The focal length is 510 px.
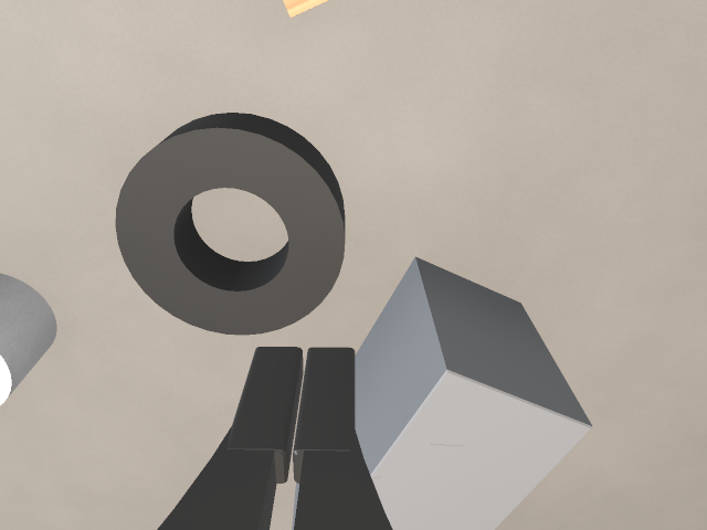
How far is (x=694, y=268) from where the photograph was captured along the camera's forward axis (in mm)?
171

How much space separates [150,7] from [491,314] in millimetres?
127

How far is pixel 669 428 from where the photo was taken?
0.673 ft

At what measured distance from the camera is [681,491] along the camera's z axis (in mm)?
223

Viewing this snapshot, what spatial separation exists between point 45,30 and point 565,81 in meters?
0.141

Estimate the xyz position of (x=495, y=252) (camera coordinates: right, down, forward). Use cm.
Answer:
(4.6, -0.4, 16.7)

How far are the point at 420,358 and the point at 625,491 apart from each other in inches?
6.09

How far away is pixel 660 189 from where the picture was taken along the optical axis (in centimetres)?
15.8

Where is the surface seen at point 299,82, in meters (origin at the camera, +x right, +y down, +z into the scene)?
(-0.015, -0.051, 0.141)

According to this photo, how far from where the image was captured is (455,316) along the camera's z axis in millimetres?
142

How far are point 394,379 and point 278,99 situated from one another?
85mm

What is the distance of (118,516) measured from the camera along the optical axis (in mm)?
225

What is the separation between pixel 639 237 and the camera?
0.542ft

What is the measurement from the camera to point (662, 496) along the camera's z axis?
224mm
